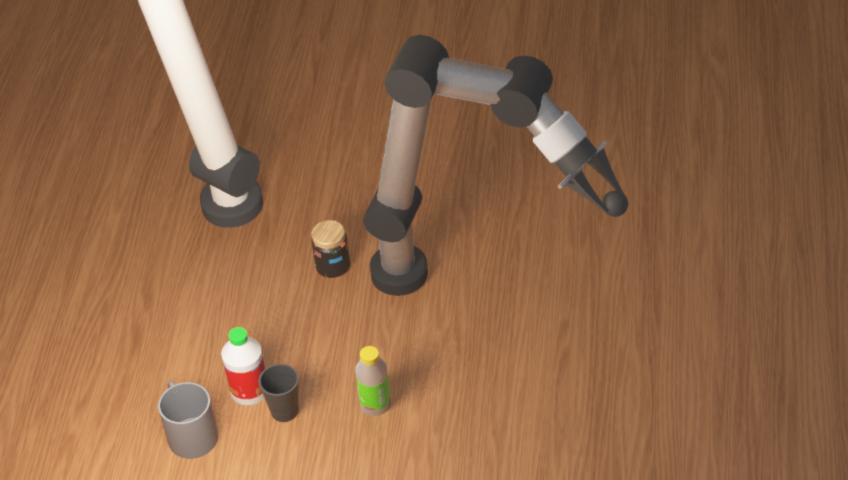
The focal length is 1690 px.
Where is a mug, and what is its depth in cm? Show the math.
Position in the image: (188, 420)
Opposite edges: (179, 383), (197, 457)
Span in the image = sqrt((197 - 179)^2 + (457 - 383)^2) = 76 px
Real span ≈ 12.7 cm
Distance = focal length * real span / span in the image = 1690 * 12.7 / 76 = 282.4 cm
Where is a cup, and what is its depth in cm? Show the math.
Position in the image: (280, 391)
Opposite edges: (279, 364), (279, 421)
Span in the image = 421 - 364 = 57 px
Real span ≈ 9.6 cm
Distance = focal length * real span / span in the image = 1690 * 9.6 / 57 = 284.6 cm
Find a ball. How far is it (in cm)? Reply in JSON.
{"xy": [615, 203], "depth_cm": 269.8}
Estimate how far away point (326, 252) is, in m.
2.994
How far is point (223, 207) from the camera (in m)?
3.139
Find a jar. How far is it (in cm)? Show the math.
Position in the image: (330, 249)
Opposite edges: (326, 221), (334, 277)
Span in the image = sqrt((334 - 326)^2 + (277 - 221)^2) = 57 px
Real span ≈ 10.3 cm
Distance = focal length * real span / span in the image = 1690 * 10.3 / 57 = 305.4 cm
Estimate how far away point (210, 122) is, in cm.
296.0
